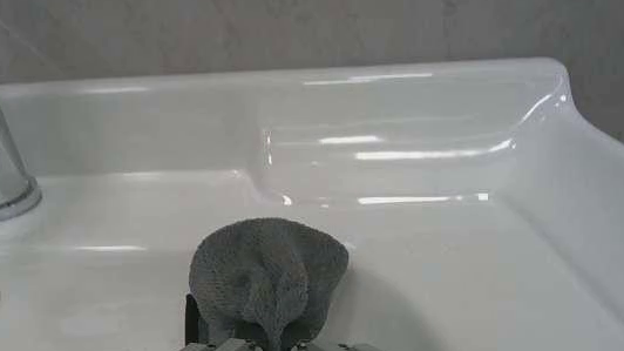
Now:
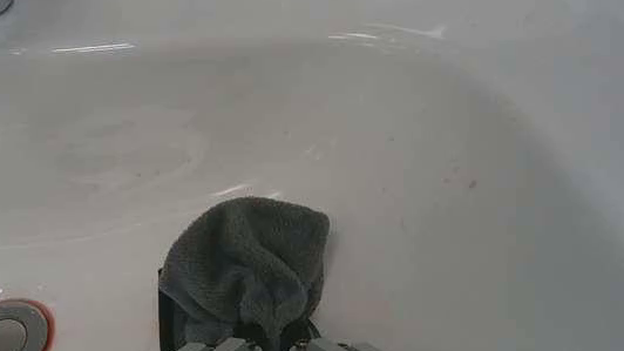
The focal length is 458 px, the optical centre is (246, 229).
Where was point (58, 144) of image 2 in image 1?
[60, 321]
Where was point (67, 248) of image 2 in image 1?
out of view
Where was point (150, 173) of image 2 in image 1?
[139, 350]
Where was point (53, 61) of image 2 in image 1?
[67, 255]
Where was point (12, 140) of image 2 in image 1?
[20, 315]
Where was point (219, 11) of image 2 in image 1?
[210, 219]
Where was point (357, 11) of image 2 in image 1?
[322, 228]
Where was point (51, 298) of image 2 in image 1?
out of view
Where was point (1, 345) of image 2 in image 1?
out of view
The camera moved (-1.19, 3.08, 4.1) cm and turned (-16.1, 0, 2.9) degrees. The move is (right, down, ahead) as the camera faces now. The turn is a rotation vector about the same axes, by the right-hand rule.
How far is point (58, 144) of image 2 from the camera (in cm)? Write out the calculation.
Match in image 1: (60, 321)
Lens distortion: small
With the camera's turn undone = (60, 321) rotated by (16.1, 0, -2.9) degrees = (65, 200)
Parallax in y = 200 − 144 = 56 px
Pixels from centre = 200 − 229 = -29 px
Depth = (focal length × move down − pixels from centre × move ahead) ÷ parallax = (458 × 3.08 − (-29) × 4.1) ÷ 56 = (1410.64 − (-118.9)) ÷ 56 = 1529.54 ÷ 56 = 27.3 cm
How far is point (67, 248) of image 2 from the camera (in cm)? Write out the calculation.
Match in image 1: out of view, so can't triangulate
Depth ≈ 29.6 cm
